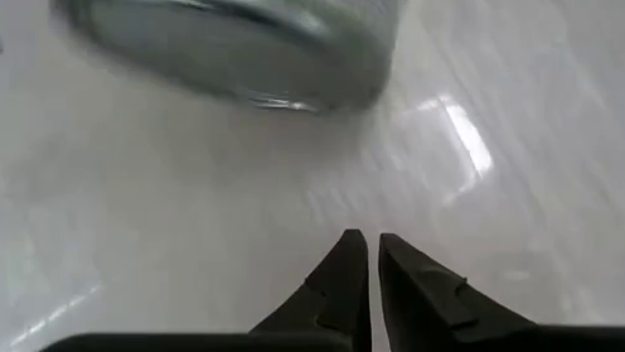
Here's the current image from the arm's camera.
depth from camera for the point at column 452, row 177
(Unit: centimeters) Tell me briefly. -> Approximately 14.1 cm.
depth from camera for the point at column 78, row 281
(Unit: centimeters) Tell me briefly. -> Approximately 16.1 cm.
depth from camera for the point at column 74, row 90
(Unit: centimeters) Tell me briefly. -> Approximately 17.2 cm.
